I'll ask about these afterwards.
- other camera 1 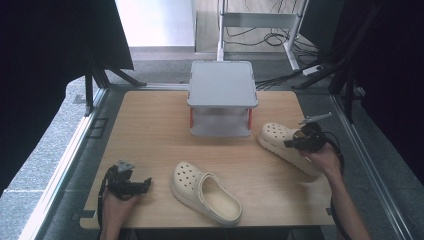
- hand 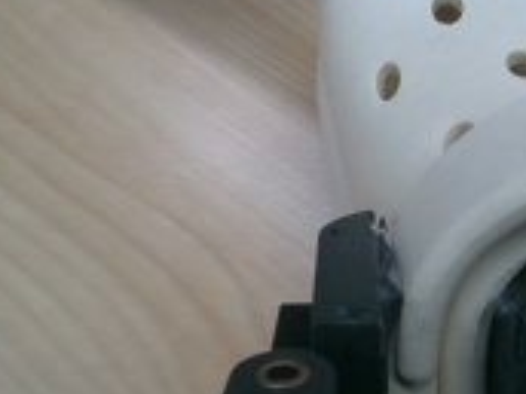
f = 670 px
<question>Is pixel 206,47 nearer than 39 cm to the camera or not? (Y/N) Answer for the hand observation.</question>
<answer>Y</answer>
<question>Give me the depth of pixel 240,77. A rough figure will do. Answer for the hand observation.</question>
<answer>about 24 cm</answer>
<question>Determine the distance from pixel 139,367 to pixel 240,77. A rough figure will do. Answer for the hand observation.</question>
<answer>about 10 cm</answer>
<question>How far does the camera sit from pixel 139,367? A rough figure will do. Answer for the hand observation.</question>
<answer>about 20 cm</answer>
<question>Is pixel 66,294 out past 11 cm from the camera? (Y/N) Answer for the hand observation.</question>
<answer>Y</answer>
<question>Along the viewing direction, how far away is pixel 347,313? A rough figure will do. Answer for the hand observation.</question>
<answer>about 8 cm</answer>
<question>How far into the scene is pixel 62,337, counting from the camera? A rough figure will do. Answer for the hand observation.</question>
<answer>about 22 cm</answer>
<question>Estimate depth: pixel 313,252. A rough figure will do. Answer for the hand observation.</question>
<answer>about 20 cm</answer>
